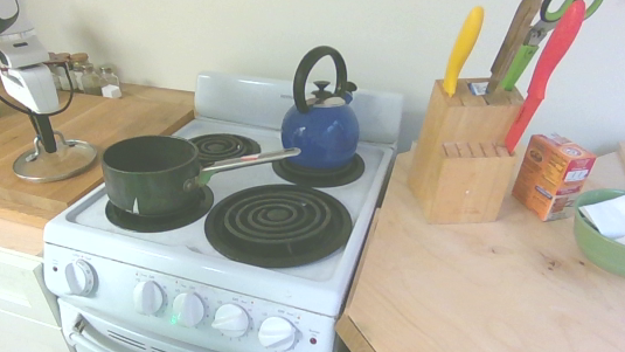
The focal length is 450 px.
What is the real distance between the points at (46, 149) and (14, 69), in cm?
17.1
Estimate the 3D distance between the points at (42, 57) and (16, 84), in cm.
9.1
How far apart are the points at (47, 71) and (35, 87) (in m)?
0.03
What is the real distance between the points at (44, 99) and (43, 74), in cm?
4.1
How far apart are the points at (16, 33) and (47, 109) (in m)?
0.13
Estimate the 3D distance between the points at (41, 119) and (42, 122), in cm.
0.5
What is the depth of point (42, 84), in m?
0.74
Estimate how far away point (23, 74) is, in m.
0.73
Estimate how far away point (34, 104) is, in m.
0.75
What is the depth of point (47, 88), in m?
0.75
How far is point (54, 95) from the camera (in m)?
0.76
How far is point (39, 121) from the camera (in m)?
0.82
